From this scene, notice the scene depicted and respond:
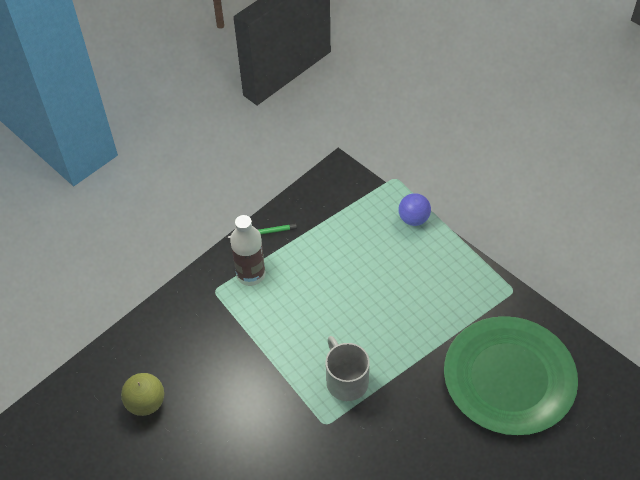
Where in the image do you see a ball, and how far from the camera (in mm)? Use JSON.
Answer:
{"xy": [414, 209], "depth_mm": 1952}

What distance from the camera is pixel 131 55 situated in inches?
136.82

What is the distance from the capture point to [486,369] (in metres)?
1.802

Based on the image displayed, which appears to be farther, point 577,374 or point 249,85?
point 249,85

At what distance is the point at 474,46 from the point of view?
346.3 centimetres

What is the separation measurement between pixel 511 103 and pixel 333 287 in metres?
1.614

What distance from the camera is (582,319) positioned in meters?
2.801

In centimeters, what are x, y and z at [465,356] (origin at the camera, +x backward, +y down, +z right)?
(-181.2, 21.8, 27.2)

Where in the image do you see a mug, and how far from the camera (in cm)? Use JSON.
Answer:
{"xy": [346, 370], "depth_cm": 180.7}

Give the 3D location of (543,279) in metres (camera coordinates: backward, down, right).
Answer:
(-2.883, 0.118, 0.665)

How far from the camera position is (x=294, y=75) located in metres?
3.373

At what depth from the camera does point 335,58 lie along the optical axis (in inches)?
135.56

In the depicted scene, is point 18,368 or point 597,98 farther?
point 597,98

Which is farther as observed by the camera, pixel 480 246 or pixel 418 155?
pixel 418 155

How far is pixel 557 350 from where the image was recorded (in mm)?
1811

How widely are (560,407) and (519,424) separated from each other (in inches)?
3.28

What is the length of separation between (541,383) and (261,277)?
57.4 cm

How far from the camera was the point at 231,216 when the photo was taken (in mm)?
3045

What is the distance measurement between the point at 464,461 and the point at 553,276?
1296 mm
